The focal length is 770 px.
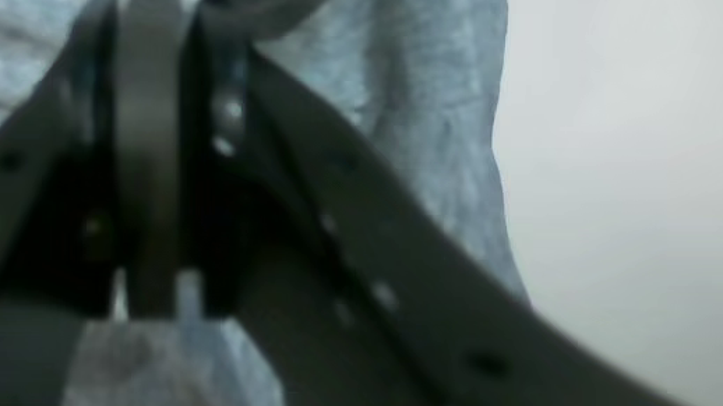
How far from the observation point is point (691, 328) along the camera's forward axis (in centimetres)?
21.0

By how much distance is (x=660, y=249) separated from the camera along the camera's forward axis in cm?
20.3

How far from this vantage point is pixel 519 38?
0.18 meters

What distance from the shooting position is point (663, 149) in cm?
19.8

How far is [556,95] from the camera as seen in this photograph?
0.609ft

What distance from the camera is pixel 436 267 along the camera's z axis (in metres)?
0.07

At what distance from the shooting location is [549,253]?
193 millimetres
